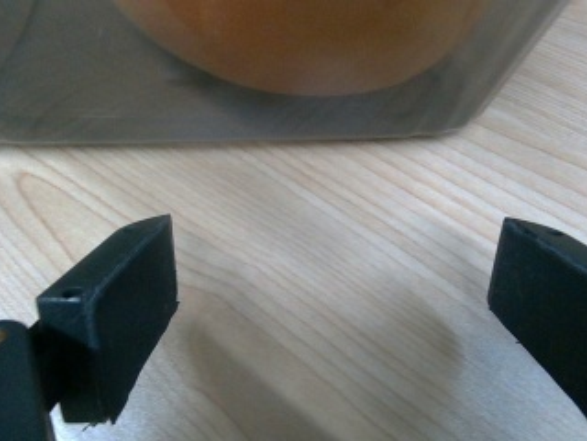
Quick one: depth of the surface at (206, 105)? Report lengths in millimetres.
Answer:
Maybe 119 millimetres.
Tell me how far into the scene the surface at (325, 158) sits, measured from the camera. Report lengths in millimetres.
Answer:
Roughly 139 millimetres from the viewpoint.
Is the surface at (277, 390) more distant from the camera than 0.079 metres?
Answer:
yes
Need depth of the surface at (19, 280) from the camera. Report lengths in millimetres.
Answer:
115 millimetres, roughly.
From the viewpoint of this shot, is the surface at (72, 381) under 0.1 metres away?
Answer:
yes
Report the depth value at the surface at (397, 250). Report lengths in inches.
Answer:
Estimated at 4.8 inches.
